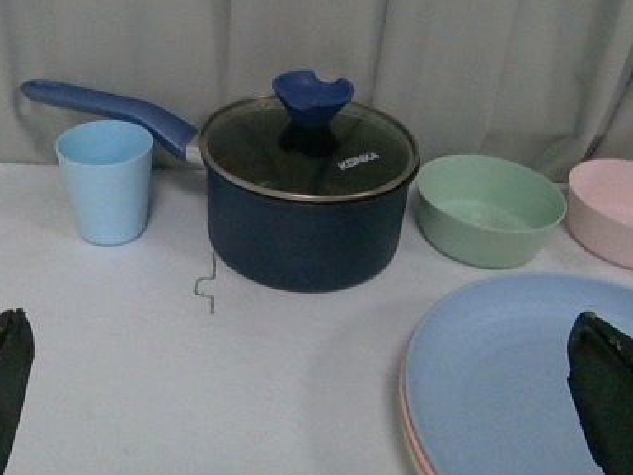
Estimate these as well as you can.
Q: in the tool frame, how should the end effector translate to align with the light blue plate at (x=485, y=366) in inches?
The end effector points straight at the light blue plate after shifting 6.3 in to the right and 9.9 in down.
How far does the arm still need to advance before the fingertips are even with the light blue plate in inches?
Counting only the direction the gripper points, the light blue plate is ahead of the jaw tips by 9.2 in.
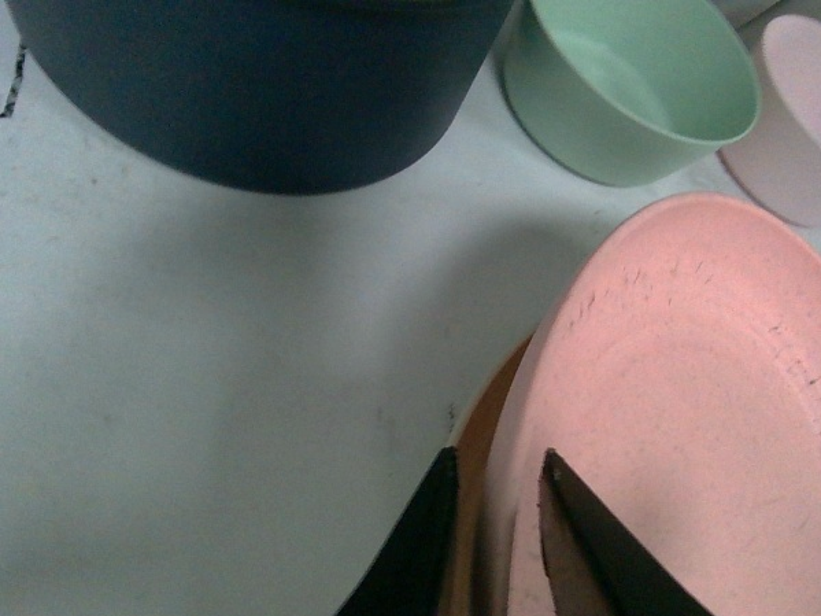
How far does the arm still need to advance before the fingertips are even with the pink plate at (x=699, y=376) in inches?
Counting only the direction the gripper points, the pink plate at (x=699, y=376) is ahead of the jaw tips by 2.8 in.
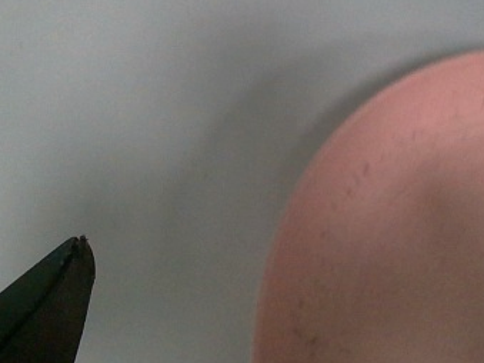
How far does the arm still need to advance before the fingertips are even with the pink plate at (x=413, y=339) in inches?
Counting only the direction the gripper points, the pink plate is ahead of the jaw tips by 2.2 in.
